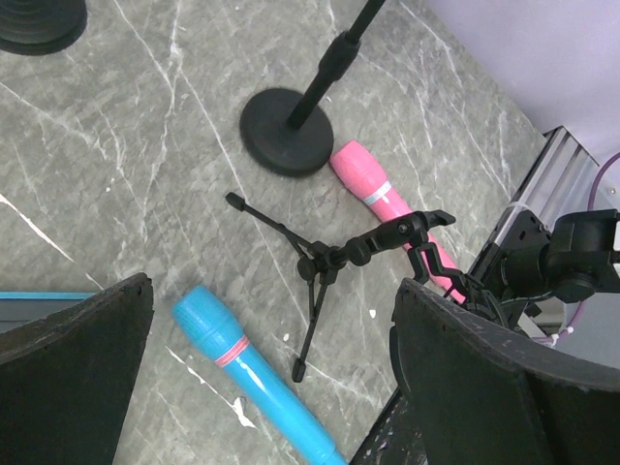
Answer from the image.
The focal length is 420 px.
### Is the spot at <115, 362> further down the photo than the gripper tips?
Yes

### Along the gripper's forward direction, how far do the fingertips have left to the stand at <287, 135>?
29.6 cm

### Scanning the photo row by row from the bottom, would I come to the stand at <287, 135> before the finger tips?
No

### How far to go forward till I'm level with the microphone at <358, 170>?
27.2 cm

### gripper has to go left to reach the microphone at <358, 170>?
No

